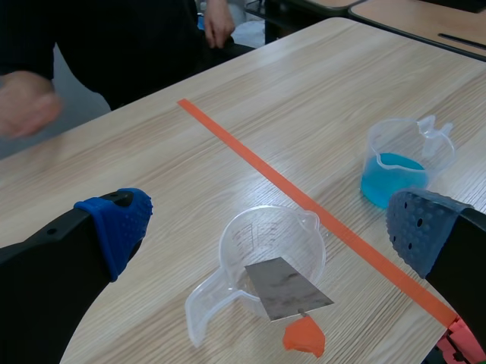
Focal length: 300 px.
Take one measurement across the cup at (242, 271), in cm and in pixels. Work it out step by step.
Physical size ≈ 13.9 cm
Edges: (185, 308), (319, 222)
Apparent size = sqrt((319 - 185)^2 + (308 - 222)^2) = 159 px
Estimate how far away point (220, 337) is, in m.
0.295
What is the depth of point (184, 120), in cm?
53.2
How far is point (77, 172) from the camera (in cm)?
46.1
